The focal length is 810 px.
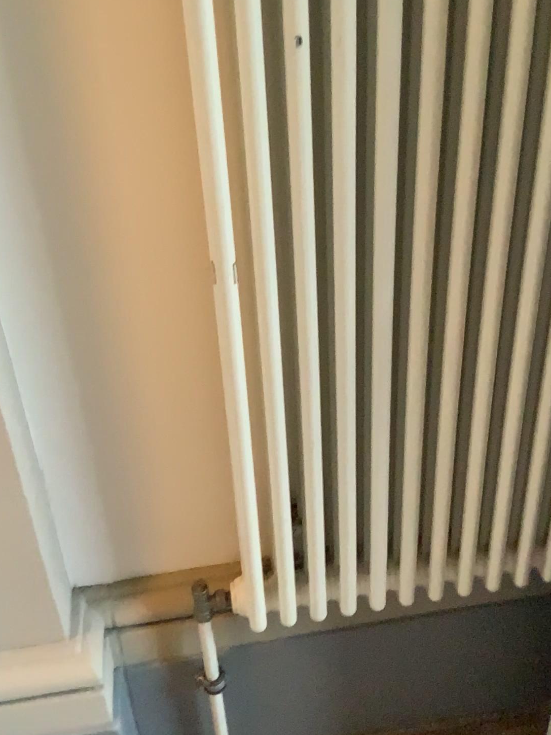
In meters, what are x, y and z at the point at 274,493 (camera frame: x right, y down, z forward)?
(0.00, 0.17, 1.10)

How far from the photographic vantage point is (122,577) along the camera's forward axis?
1295mm

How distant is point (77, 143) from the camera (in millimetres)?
919

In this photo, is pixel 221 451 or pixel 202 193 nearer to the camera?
pixel 202 193

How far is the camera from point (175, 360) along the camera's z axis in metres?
1.10

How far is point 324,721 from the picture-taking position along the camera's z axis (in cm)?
150

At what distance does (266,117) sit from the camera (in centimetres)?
83

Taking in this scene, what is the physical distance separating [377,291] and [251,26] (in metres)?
0.34

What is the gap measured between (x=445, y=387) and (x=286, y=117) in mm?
434

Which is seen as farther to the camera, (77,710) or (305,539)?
(77,710)

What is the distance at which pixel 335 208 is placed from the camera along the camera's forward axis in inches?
34.5

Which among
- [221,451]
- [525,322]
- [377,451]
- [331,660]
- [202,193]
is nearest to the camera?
[202,193]

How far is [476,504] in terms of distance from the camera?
1172 millimetres

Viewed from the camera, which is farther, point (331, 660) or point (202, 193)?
point (331, 660)

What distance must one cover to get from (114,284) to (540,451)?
24.9 inches

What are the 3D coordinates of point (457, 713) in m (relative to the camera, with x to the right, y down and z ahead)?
(0.34, 0.65, 1.55)

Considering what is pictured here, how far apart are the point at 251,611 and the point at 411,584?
25 cm

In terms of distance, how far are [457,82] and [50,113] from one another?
17.6 inches

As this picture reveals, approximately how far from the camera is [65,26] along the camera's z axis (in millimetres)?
847

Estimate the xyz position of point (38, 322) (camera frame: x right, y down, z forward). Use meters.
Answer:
(-0.30, -0.06, 1.04)

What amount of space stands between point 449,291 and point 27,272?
52 centimetres

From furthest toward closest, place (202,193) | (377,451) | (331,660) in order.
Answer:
(331,660), (377,451), (202,193)

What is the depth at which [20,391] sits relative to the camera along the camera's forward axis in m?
1.06
